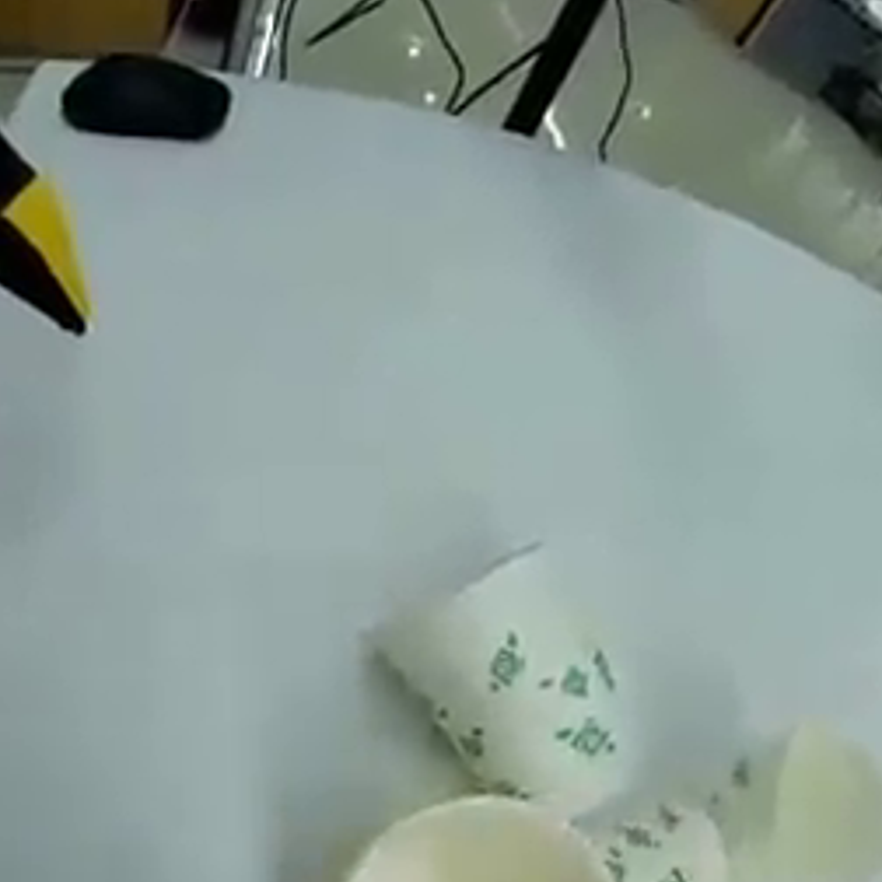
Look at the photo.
Sweeping across the picture rightward, which of the black computer mouse at [155, 96] or the paper cup at [519, 687] gets touched last?
=> the paper cup
Does the left side of the frame lie nearer to the black computer mouse at [155, 96] than the right side does?
=> yes
